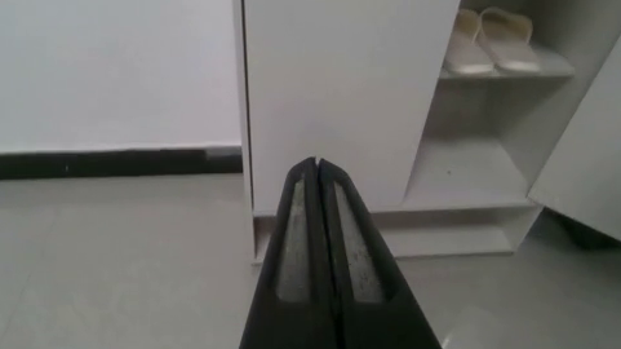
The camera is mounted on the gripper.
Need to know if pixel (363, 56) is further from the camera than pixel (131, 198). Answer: no
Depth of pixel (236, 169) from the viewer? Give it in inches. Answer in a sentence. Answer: The depth is 36.9 inches.
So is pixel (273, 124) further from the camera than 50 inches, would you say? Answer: no
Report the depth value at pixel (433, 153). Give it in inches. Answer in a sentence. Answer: The camera is 32.8 inches from pixel (433, 153).
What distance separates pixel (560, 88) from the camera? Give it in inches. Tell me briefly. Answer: 27.1 inches.
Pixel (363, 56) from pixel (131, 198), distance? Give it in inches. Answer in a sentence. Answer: I'd say 24.0 inches.
